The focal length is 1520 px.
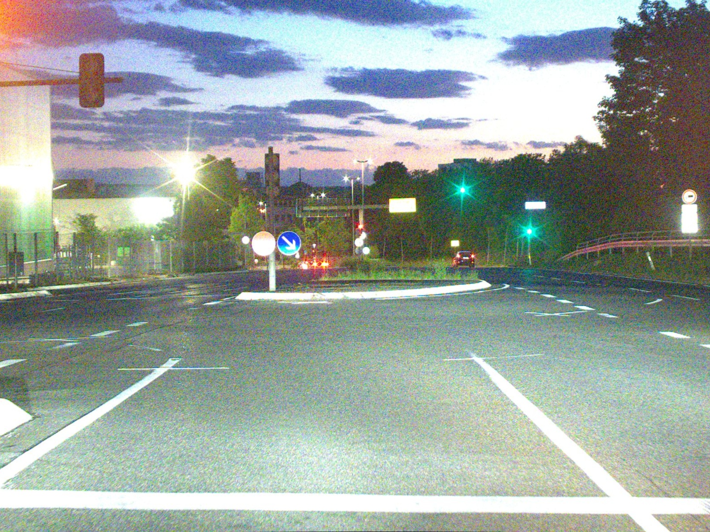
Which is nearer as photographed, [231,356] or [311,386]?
[311,386]

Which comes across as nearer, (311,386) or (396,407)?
(396,407)

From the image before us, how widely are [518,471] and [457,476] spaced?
0.47 metres

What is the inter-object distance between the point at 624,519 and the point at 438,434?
3.57 meters

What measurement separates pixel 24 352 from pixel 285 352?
3569 mm

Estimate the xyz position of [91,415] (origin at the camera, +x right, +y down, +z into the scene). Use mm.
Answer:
(-2200, 1244, 12732)

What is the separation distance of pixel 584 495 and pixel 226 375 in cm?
814

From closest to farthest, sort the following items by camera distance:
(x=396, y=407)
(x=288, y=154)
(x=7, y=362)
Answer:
(x=396, y=407)
(x=7, y=362)
(x=288, y=154)

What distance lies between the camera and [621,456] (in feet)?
34.7

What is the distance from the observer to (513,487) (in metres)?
9.14

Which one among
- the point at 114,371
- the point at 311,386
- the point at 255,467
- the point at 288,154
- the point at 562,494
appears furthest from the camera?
the point at 288,154

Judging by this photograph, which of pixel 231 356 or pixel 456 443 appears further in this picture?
pixel 231 356

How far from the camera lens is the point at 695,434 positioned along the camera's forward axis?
11919mm

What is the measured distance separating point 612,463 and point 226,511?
323cm

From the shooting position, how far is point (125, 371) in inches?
671

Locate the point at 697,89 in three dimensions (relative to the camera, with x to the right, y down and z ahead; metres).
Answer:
(16.48, -8.42, 72.94)

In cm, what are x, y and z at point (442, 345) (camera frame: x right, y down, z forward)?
(123, 112, 2139)

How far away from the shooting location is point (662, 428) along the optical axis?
12113 mm

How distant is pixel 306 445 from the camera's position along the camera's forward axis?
429 inches

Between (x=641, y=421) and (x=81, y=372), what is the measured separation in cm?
695

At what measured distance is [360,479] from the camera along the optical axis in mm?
9354

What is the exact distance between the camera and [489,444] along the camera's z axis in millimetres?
11223

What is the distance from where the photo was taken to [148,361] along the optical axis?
18.3 meters
